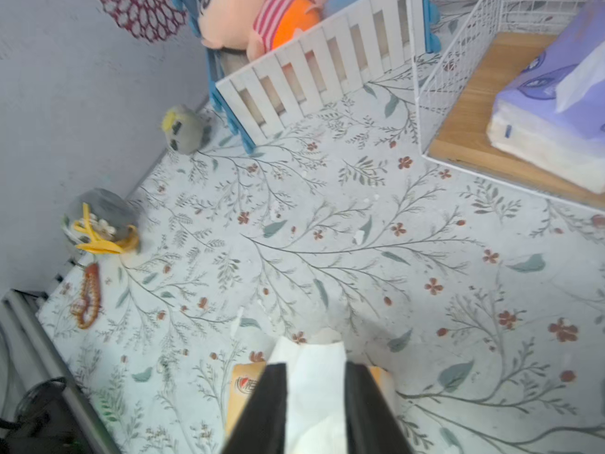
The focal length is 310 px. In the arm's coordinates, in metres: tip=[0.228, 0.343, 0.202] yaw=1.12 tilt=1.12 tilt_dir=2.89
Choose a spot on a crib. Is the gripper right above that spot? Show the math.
Crib: at (267, 92)
Going straight down, the gripper lands at: (408, 421)
Offset right in the picture ≈ -0.118 m
Offset up in the picture ≈ 0.345 m
Picture right, in the arm's axes = (cos(yaw), sin(yaw)) = (cos(1.12), sin(1.12)) = (0.436, 0.900)
Picture up, in the arm's axes = (-sin(yaw), cos(yaw)) = (-0.900, 0.436)
Move = offset right × picture right + offset up × picture up = -0.118 × (0.436, 0.900) + 0.345 × (-0.900, 0.436) = (-0.362, 0.044) m
Target = tip + move = (0.228, 0.343) + (-0.362, 0.044) = (-0.134, 0.387) m
Distance to move = √((-0.362)² + 0.044²) = 0.365 m
Lined up (within 0.02 m)? 0.365 ≥ 0.02, so no
